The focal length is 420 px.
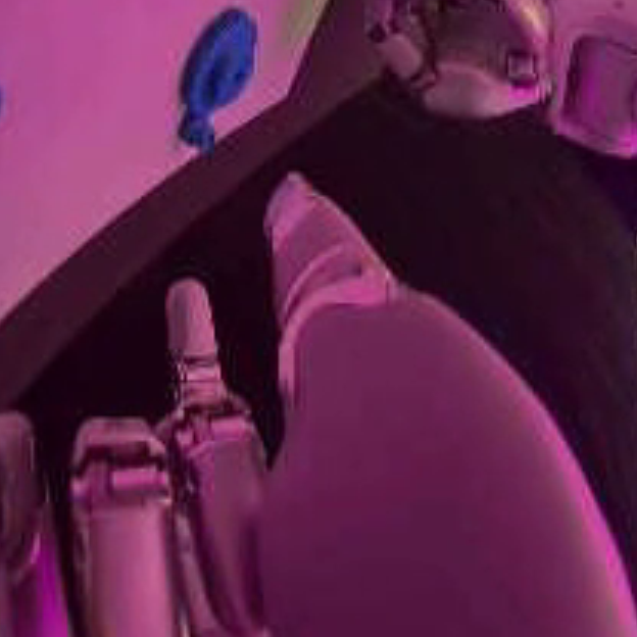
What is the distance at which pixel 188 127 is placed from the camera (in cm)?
26.5

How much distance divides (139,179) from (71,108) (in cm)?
10.0

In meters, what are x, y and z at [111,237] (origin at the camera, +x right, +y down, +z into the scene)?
(-0.148, -0.050, 0.277)

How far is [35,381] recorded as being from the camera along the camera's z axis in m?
0.282

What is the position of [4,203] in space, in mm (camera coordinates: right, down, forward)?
(-141, -46, 155)

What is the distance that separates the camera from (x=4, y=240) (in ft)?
0.555

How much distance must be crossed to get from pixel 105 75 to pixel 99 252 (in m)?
0.129

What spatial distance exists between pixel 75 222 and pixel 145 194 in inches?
2.75

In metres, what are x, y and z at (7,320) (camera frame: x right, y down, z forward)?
(-0.187, -0.004, 0.209)

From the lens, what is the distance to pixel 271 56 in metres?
0.322

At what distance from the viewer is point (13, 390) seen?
26.4 centimetres

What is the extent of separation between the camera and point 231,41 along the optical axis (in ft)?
0.759

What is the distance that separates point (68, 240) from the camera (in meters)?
0.225

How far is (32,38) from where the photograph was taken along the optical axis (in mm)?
117

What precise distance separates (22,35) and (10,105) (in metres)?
0.026

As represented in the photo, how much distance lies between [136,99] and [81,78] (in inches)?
2.00

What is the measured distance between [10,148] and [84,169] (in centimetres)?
6.0

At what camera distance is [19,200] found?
0.165 meters
